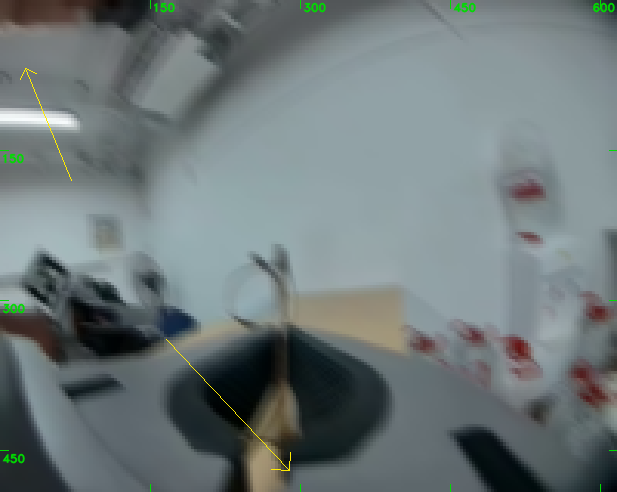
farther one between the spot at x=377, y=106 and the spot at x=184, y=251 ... The spot at x=184, y=251.
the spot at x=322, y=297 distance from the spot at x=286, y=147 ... 102.6 cm.
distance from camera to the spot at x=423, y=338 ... 77.8 cm.
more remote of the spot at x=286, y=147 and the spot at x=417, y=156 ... The spot at x=286, y=147.
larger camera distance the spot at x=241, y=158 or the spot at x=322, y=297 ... The spot at x=241, y=158.
